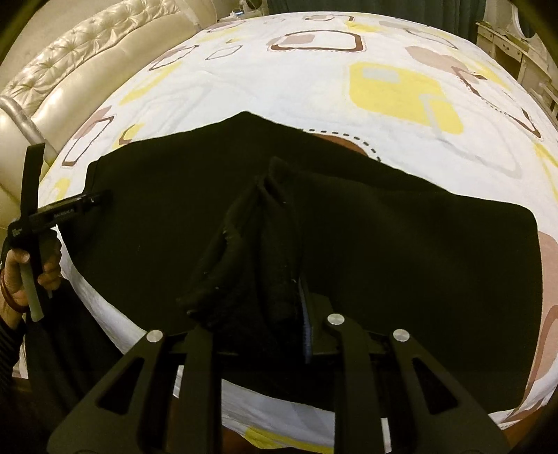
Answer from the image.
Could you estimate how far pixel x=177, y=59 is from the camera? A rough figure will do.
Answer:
60 centimetres
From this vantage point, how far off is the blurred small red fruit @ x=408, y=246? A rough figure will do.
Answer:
not in the image
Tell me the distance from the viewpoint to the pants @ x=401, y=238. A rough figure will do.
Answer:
13 centimetres
